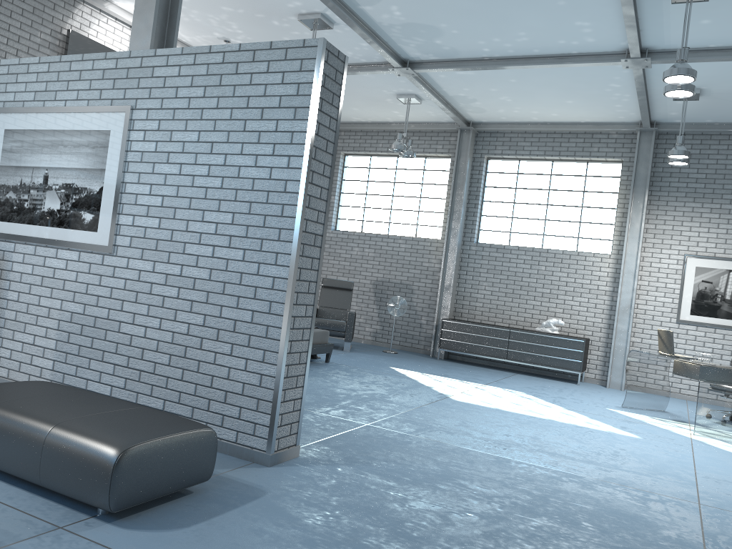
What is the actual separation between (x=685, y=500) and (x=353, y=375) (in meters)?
4.11

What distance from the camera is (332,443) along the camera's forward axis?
433cm

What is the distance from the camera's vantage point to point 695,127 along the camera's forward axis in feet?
30.1

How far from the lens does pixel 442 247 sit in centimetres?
1099

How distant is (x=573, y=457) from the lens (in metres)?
4.80

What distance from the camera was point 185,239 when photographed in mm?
4037

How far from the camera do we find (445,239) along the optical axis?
1066cm

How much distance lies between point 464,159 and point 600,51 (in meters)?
3.78

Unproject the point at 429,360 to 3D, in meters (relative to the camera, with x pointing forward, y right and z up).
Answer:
(10.11, 1.02, -1.37)

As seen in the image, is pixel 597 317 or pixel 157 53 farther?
pixel 597 317

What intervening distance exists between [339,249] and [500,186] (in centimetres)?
316

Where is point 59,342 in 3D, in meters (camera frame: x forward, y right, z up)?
(4.48, -2.17, -0.48)

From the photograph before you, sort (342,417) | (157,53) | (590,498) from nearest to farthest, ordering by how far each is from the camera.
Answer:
(590,498)
(157,53)
(342,417)

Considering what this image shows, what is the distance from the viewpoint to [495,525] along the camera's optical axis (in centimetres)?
316

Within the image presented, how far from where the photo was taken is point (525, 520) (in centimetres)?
330

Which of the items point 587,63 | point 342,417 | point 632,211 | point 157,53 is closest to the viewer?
point 157,53

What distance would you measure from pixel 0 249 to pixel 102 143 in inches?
50.4

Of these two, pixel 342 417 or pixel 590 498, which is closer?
pixel 590 498

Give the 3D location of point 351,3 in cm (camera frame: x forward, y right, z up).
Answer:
(664, -15, 284)

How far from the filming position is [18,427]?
2.84 metres

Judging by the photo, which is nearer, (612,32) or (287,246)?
(287,246)

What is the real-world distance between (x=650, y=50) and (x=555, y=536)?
18.7 ft

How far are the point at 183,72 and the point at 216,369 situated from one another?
1.94 meters
